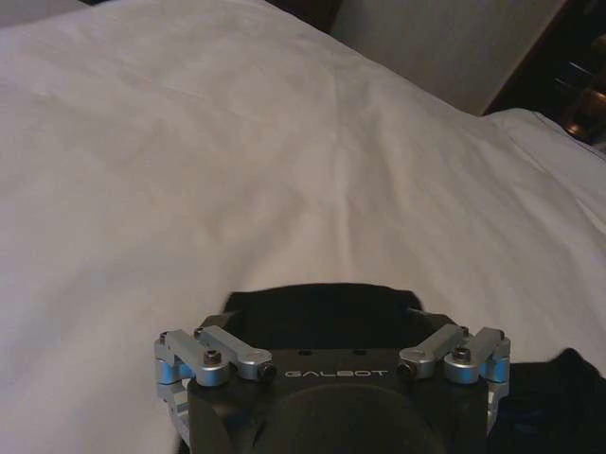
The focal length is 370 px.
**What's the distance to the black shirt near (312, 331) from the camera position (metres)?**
0.224 m

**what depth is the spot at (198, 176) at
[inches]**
12.1 in

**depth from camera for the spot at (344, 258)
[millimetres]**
292 mm

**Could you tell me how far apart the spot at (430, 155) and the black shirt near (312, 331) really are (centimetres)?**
47.3 cm

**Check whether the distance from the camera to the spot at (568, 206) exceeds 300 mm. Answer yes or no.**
yes

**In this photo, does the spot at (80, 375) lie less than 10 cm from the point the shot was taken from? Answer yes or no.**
no

